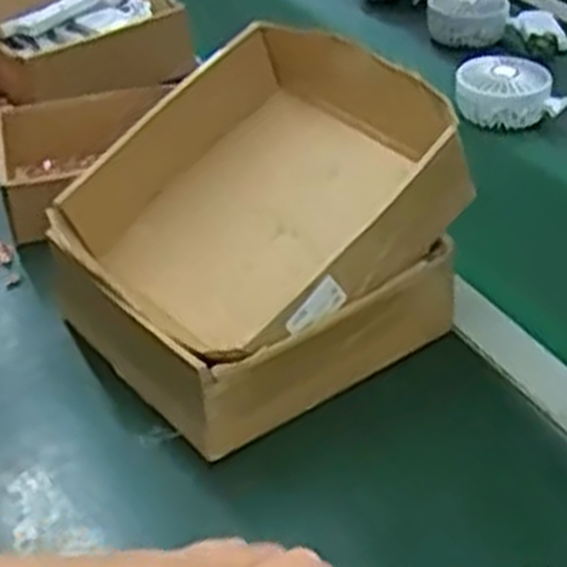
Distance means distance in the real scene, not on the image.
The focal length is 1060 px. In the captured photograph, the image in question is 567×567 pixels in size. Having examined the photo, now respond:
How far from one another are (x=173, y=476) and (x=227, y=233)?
181 mm

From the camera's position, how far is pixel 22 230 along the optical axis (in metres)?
0.85

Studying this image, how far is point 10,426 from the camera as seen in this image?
2.259 ft

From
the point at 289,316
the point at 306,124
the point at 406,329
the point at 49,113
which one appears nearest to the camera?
the point at 289,316

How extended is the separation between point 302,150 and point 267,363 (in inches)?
7.54

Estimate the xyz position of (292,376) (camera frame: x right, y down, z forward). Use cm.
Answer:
(0.5, 5.6, 64.4)

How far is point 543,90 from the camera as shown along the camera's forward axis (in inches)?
38.09

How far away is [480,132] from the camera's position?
0.99m

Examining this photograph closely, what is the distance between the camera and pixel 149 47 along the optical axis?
3.425ft

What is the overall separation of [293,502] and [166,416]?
3.79 inches

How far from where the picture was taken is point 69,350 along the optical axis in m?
0.74

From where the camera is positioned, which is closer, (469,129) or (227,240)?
(227,240)

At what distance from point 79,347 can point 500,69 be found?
487 mm

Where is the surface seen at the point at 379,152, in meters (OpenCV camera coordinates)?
(0.066, -0.090, 0.724)

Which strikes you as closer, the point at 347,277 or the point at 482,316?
the point at 347,277

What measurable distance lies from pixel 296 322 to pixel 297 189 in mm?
145

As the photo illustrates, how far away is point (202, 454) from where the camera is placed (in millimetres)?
630

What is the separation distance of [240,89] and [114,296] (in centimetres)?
19.3

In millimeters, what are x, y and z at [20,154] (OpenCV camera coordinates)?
(-226, -111, 934)

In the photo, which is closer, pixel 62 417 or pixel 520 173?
pixel 62 417

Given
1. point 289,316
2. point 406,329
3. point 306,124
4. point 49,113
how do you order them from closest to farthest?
point 289,316
point 406,329
point 306,124
point 49,113

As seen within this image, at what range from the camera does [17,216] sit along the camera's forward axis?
844 mm

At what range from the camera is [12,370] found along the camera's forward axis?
0.73 meters
